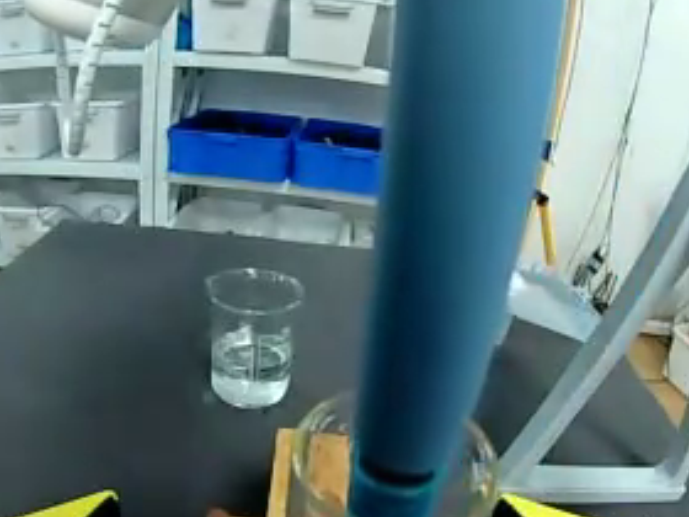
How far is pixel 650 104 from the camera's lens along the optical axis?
2.177 m

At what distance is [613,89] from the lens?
84.17 inches

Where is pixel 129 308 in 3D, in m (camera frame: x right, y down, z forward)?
(-0.201, 0.044, 0.455)

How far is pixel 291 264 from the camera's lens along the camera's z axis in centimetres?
59.7

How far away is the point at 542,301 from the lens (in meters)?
0.478

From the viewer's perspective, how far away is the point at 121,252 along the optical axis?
567mm

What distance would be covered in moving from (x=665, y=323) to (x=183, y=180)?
241.7cm

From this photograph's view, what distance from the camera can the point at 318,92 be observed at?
2.177 meters

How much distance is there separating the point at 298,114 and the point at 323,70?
0.641 metres

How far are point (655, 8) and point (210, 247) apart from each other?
2.512 metres

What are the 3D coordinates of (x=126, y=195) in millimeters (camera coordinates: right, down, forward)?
(-867, -269, 1953)

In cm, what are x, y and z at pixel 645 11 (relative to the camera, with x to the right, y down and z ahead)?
(144.8, -122.6, 198.7)

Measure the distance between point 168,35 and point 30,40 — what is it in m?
0.580

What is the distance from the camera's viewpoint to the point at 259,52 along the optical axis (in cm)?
158.5

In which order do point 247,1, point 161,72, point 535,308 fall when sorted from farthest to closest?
1. point 161,72
2. point 247,1
3. point 535,308

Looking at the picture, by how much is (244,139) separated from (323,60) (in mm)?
357

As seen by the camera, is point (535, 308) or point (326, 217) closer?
point (535, 308)

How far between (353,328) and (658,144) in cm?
247.2

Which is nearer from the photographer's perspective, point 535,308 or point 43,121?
point 535,308

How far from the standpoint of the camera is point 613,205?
91.82 inches

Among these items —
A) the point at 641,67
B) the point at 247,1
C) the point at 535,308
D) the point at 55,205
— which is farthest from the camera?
the point at 641,67

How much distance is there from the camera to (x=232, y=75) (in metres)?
2.125
